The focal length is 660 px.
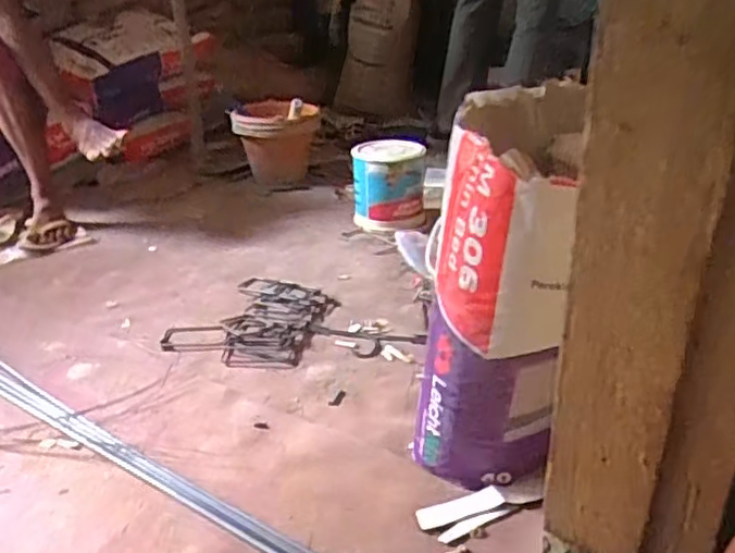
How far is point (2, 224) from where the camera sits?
5.720ft

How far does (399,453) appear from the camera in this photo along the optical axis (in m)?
0.912

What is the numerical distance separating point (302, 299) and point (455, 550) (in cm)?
67.5

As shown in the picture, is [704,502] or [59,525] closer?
[704,502]

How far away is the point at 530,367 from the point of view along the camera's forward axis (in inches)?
29.13

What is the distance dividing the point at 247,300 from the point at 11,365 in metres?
0.430

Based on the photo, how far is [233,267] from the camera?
4.862 feet

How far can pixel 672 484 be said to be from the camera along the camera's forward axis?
468 millimetres

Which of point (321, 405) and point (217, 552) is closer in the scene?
point (217, 552)

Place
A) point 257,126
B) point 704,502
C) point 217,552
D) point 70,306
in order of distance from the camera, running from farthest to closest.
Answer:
point 257,126 > point 70,306 > point 217,552 > point 704,502

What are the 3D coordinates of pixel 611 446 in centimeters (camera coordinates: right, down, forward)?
(17.6, 12.3, 47.6)

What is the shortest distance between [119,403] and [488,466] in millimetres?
572

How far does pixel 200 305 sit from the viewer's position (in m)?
1.314

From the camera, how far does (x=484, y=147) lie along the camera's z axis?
0.666m

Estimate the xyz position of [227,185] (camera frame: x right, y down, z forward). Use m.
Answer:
(-0.456, -0.296, 2.151)

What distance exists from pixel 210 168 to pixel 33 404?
1.272 meters

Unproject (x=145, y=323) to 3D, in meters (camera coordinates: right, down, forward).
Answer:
(-0.428, 0.091, 1.269)

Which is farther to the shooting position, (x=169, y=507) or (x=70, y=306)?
(x=70, y=306)

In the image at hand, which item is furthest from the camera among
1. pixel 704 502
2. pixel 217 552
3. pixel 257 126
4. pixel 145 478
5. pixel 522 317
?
pixel 257 126

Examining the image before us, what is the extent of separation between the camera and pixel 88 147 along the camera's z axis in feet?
5.278

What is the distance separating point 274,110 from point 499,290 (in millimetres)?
1491

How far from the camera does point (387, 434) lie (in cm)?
95.3

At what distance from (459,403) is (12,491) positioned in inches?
23.76
